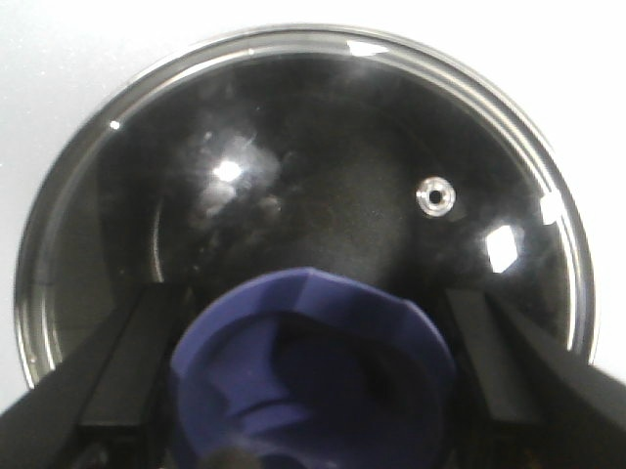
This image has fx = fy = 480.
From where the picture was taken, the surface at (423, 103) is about 15.6 cm away.
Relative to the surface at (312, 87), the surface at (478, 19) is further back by 4.4 cm.
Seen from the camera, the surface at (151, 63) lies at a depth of 21.3 cm.
